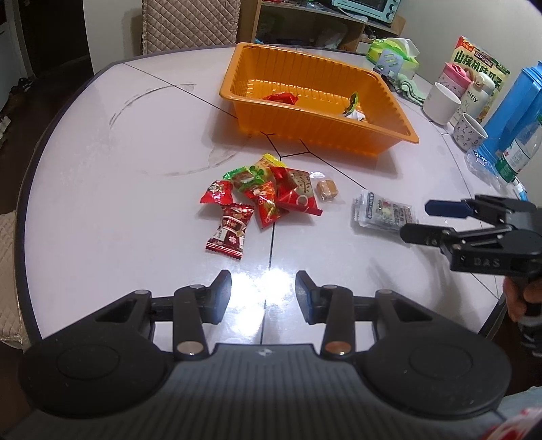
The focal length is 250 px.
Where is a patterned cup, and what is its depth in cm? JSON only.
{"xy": [469, 135], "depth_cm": 42.2}
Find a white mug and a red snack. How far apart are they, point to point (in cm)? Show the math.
White mug: pixel (441, 104), depth ~ 45.2 cm
Red snack: pixel (228, 239), depth ~ 23.3 cm
Gap across the image ~ 53.5 cm
Depth gap = 45.2 - 23.3 = 21.9 cm
Total distance = sqrt(gap across the image**2 + depth gap**2) = sqrt(53.5**2 + 21.9**2) = 57.8 cm
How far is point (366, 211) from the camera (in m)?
0.27
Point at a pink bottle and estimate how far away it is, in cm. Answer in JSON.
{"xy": [454, 78], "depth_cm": 45.9}
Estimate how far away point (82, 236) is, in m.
0.22
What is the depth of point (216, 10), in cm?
82.5
